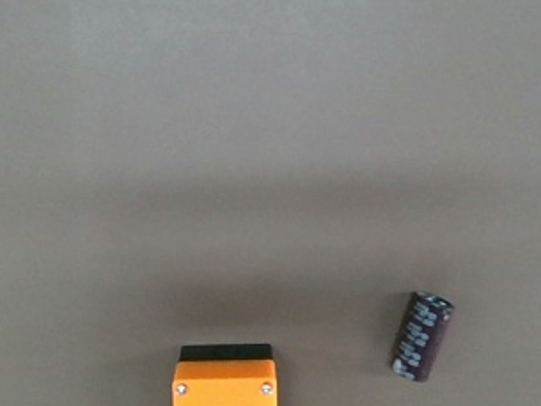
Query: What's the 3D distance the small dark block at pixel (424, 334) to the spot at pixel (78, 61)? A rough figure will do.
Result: 32 cm.
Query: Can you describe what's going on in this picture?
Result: A plain grey-brown surface fills most of the view, with soft shadows across it. A dark cylindrical object with pale markings, which looks like a capacitor, lies towards the lower right. At the bottom edge is an orange part with a black tip and two screws, probably part of the gripper.
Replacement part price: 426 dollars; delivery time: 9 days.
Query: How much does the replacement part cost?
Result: The replacement part costs 426 dollars.
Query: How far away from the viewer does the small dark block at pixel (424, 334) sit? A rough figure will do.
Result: 51 cm.
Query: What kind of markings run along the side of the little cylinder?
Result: Pale, repeated printed markings
